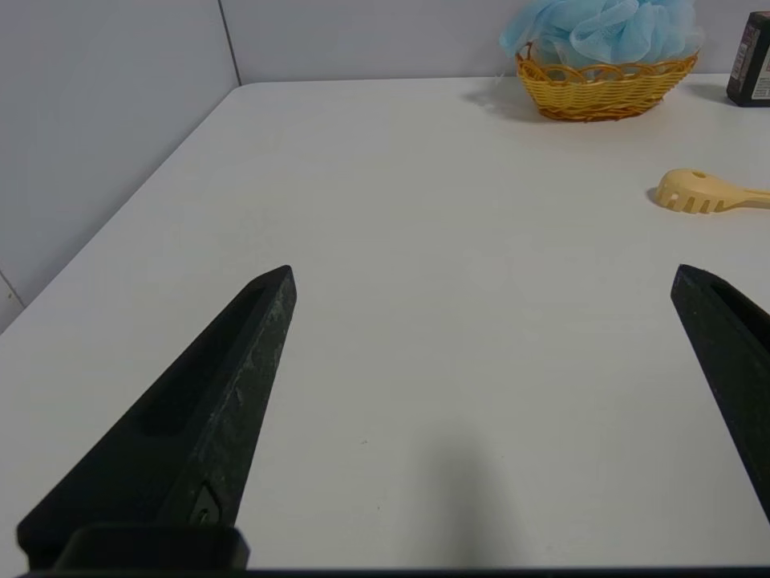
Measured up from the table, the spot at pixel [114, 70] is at 81 millimeters.
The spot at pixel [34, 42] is 117 millimeters above the table.
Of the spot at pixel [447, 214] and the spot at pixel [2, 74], the spot at pixel [447, 214] is lower.
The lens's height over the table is 186 millimeters.
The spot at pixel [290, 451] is 0 millimeters above the table.
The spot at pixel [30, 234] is 27 millimeters above the table.
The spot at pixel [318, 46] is 39 millimeters above the table.
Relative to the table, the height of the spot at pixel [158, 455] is 126 millimeters.
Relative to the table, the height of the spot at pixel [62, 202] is 29 millimeters.
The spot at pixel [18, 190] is 52 millimeters above the table.
